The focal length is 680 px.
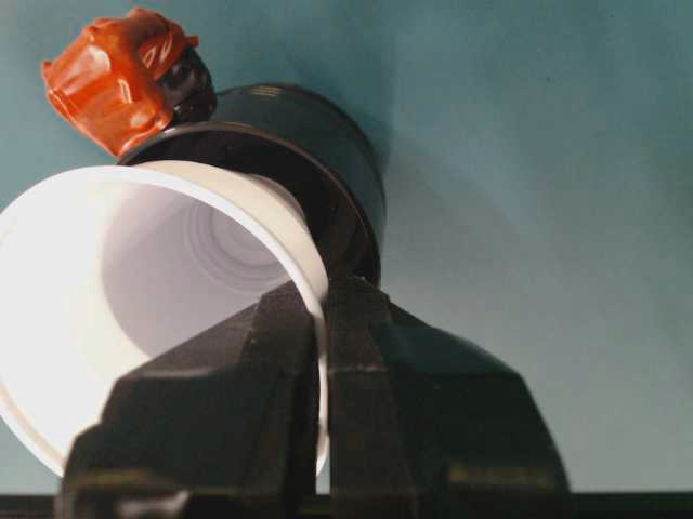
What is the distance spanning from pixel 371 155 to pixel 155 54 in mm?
71

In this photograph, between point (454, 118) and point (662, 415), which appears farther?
point (662, 415)

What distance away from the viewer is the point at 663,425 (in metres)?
0.254

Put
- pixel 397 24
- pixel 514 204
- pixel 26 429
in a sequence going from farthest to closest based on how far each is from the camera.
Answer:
pixel 514 204 > pixel 397 24 > pixel 26 429

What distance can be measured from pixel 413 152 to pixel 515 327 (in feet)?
0.238

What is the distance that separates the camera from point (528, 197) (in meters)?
0.218

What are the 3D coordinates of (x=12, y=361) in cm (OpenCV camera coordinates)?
(-6.8, 1.4, 13.1)

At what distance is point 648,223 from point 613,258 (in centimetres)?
1.6

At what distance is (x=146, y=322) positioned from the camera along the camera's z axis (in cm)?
15.6

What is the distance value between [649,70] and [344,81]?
0.090 meters

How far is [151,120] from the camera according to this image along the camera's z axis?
145 mm

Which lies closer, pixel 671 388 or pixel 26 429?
pixel 26 429

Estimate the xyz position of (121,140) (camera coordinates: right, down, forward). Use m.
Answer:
(-0.053, -0.034, 0.149)

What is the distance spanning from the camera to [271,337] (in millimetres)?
85

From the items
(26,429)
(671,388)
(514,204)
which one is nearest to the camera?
(26,429)

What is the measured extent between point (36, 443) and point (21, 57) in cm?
13.6

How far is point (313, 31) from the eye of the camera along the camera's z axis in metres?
0.200

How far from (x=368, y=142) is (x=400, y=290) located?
53mm

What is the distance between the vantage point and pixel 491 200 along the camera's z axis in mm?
219

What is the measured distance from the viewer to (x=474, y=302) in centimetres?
23.6

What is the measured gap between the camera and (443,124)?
0.210 metres

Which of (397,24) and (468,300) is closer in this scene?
(397,24)

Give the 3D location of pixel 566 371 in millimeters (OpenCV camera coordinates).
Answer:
(75, 29, 246)
